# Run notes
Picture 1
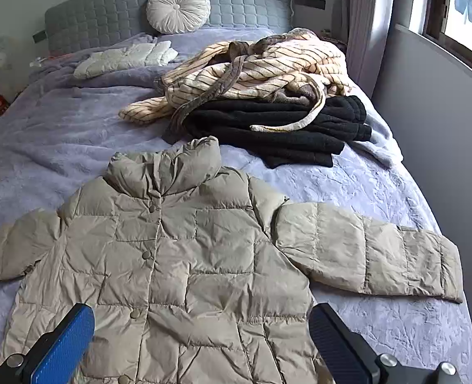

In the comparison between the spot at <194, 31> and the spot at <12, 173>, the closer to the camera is the spot at <12, 173>.
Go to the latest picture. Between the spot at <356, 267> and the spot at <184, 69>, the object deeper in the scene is the spot at <184, 69>.
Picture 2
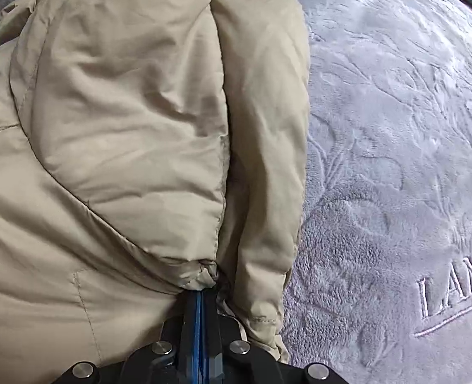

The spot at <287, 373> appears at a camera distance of 6.0 centimeters.
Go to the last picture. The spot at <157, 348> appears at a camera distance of 6.4 centimeters.
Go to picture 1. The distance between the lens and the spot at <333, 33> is 153.1 centimeters.
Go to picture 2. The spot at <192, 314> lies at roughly 8.1 centimeters from the camera.
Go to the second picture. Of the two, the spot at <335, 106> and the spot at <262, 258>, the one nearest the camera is the spot at <262, 258>.
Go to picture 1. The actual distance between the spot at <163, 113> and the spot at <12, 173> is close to 55.4 centimeters.
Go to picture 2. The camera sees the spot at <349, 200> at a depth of 12.9 centimeters.
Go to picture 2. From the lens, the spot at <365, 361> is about 10.0 centimeters away.
